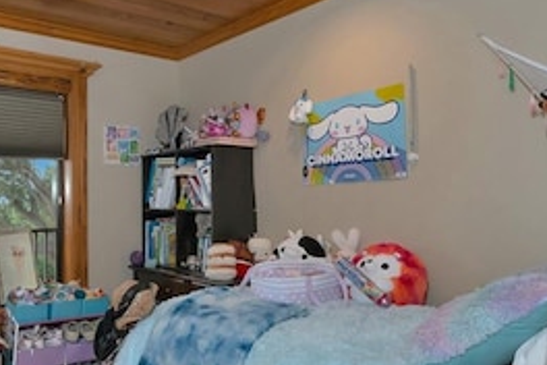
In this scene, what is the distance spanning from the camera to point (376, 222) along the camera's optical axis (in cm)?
273

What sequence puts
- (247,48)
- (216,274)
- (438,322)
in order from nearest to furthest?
1. (438,322)
2. (216,274)
3. (247,48)

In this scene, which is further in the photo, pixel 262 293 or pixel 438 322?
pixel 262 293

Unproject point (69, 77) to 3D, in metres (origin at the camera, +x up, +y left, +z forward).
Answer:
(0.72, 1.41, 3.26)

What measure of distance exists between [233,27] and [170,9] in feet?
1.66

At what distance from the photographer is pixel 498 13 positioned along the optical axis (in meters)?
2.36

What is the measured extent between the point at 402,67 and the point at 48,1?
195 centimetres

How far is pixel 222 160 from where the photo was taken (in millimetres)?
3116

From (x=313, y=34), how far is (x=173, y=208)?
137cm

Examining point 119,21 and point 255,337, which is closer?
point 255,337

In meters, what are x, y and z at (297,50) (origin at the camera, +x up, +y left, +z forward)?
(0.76, -0.09, 3.08)

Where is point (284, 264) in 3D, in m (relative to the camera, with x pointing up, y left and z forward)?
(-0.38, -0.02, 2.44)

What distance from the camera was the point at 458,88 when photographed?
246 cm

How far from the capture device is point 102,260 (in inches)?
134

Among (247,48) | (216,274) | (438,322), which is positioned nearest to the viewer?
(438,322)

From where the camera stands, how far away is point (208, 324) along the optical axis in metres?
1.97

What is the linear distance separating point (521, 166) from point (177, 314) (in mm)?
1479

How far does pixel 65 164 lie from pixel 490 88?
8.12 feet

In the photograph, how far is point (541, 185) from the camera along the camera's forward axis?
7.37 feet

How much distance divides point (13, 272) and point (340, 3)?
8.24 ft

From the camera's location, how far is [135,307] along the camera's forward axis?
287 centimetres

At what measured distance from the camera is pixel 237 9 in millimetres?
3191

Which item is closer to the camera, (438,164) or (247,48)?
(438,164)
